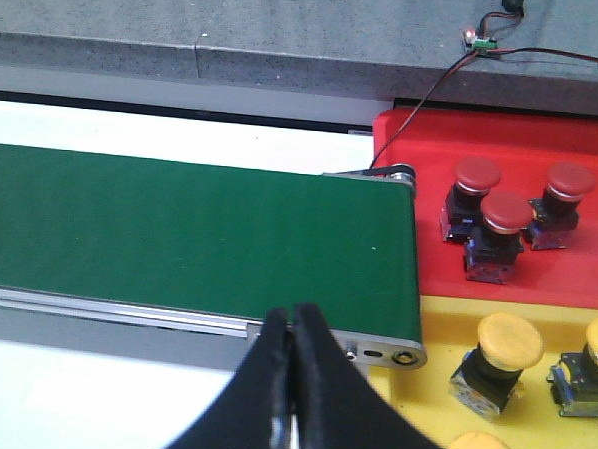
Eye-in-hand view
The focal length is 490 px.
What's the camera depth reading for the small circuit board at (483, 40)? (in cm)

50.7 centimetres

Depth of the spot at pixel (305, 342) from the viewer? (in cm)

9.3 centimetres

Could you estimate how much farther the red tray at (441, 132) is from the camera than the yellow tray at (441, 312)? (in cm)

18.2 centimetres

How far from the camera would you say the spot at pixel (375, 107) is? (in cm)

55.7 centimetres

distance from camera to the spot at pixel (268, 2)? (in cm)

60.3 centimetres

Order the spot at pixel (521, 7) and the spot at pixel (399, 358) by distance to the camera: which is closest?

The spot at pixel (399, 358)

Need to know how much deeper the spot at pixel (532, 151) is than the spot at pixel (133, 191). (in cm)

15.6 centimetres

